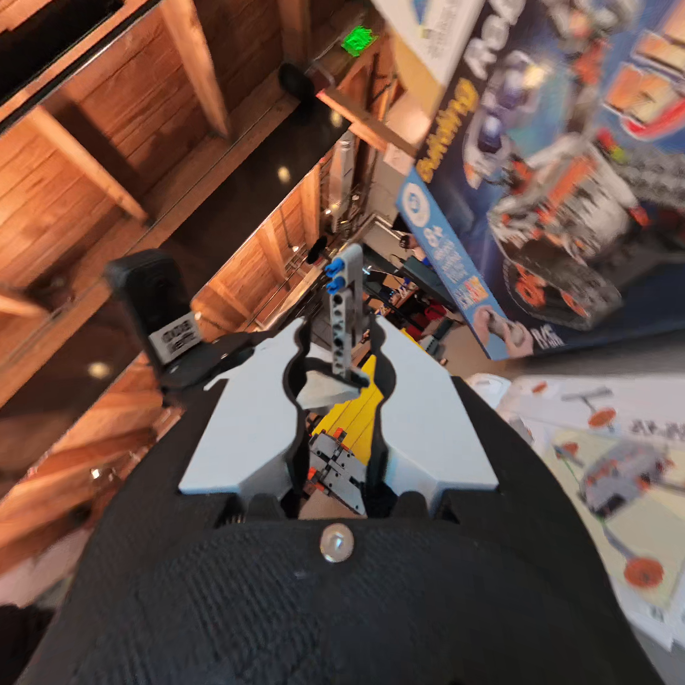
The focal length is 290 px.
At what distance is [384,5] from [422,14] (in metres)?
0.059

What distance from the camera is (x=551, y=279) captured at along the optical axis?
0.703ft

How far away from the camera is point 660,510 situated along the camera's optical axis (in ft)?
0.434

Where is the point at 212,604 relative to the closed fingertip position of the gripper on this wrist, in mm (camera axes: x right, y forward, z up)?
(-18, -110, -53)

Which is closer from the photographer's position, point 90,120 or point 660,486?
point 660,486

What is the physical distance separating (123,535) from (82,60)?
263.5 centimetres

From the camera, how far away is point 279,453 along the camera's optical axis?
7.0 cm

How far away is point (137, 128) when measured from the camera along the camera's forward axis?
8.158ft

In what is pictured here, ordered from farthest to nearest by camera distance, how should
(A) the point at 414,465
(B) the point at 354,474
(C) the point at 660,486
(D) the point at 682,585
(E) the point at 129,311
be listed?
(B) the point at 354,474
(E) the point at 129,311
(C) the point at 660,486
(D) the point at 682,585
(A) the point at 414,465

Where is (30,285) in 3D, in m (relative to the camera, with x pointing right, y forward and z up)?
(-2.811, 2.589, 0.509)

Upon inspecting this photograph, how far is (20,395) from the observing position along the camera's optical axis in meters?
2.705

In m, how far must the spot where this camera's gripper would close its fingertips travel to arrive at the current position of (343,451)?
0.326

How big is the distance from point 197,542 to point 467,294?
317mm

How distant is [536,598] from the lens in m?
0.044

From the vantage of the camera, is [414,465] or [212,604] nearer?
[212,604]

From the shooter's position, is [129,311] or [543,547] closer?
[543,547]

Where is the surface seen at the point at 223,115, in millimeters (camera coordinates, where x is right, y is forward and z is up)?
(-1141, 2763, 2184)

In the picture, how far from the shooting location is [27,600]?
406.7 cm

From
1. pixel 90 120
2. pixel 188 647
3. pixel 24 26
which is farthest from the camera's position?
pixel 90 120

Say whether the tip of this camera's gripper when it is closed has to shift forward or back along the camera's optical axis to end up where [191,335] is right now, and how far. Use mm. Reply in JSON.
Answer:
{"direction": "forward", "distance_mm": 83}

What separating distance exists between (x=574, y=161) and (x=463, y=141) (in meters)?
0.089

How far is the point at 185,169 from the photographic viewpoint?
3.019 metres

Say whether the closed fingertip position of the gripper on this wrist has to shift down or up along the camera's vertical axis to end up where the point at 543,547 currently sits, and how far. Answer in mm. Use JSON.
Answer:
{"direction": "down", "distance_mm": 51}

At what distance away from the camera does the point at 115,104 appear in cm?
224.9

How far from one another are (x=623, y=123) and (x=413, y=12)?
27.4 cm

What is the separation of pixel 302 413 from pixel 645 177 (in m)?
0.202

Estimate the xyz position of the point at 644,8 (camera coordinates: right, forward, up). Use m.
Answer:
(0.126, 0.120, 0.139)
